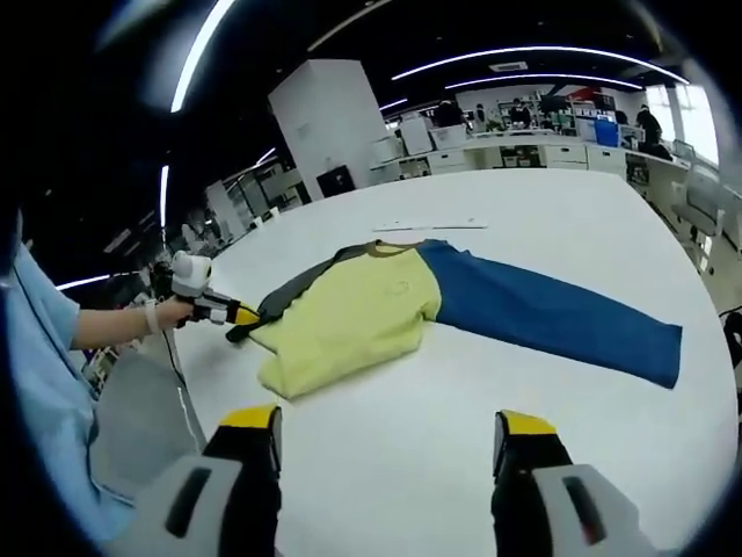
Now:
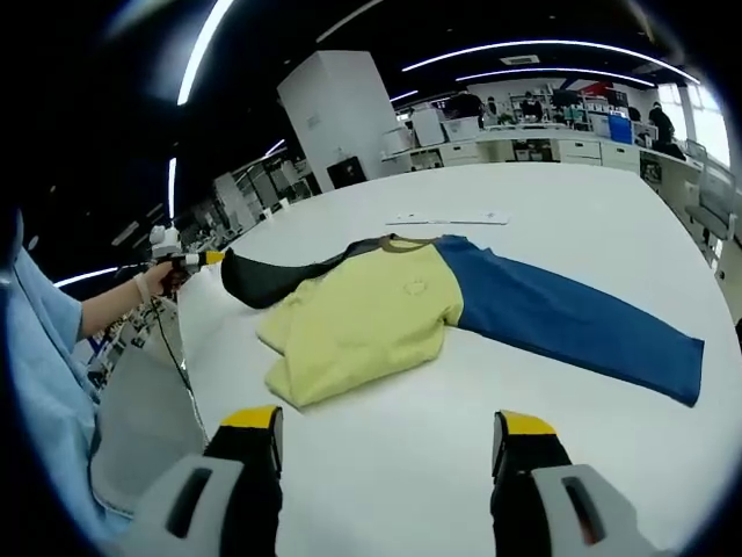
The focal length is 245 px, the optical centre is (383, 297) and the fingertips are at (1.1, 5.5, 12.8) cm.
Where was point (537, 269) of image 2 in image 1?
[514, 268]
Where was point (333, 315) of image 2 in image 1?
[321, 315]
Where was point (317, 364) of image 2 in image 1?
[306, 360]
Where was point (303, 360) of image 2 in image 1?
[294, 357]
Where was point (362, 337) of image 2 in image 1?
[348, 334]
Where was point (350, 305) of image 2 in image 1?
[337, 306]
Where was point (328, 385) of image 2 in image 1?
[316, 377]
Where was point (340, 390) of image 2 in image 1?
[326, 381]
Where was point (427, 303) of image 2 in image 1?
[408, 301]
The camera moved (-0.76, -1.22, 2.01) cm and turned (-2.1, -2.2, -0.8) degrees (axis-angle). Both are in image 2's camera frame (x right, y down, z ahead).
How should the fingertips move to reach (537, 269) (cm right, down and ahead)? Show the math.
Match in image 1: (514, 268)
Lens distortion: too large to triangulate
Depth by eye ≈ 27.4 cm
Right of the camera ≈ 20.1 cm
Down from the camera ≈ -3.6 cm
Offset = (right, down, depth) - fingertips = (20.1, -3.6, 27.4) - (1.1, 5.5, 12.8) = (19.0, -9.1, 14.6) cm
Between the fingers? no
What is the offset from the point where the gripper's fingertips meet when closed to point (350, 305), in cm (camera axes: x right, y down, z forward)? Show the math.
Match in image 1: (337, 306)
Lens distortion: small
Without the rotation = (337, 306) rotated by (2.1, 2.2, 0.8) degrees = (347, 296)
Disparity in y = 296 - 305 = -9 px, too small to triangulate
Depth by eye ≈ 34.5 cm
Right of the camera = (x - centre x) * depth / focal length = (350 - 383) * 34.5 / 245 = -4.6 cm
Down from the camera = (y - centre y) * depth / focal length = (305 - 297) * 34.5 / 245 = 1.1 cm
Offset = (right, down, depth) - fingertips = (-4.6, 1.1, 34.5) - (1.1, 5.5, 12.8) = (-5.7, -4.4, 21.7) cm
Between the fingers? no
